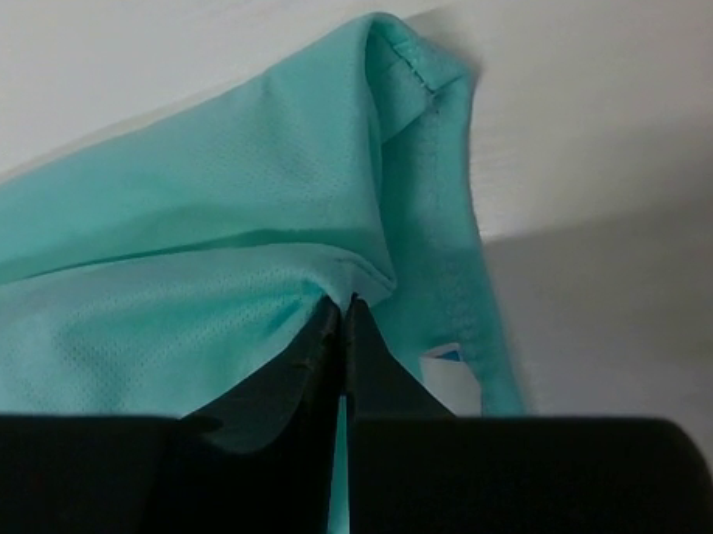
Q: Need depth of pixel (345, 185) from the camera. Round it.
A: 16 cm.
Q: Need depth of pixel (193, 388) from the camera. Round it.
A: 18 cm.
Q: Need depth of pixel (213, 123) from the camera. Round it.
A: 18 cm.
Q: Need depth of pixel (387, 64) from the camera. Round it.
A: 16 cm.
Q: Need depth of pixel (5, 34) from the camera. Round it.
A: 22 cm.
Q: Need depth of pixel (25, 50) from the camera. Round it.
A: 22 cm.
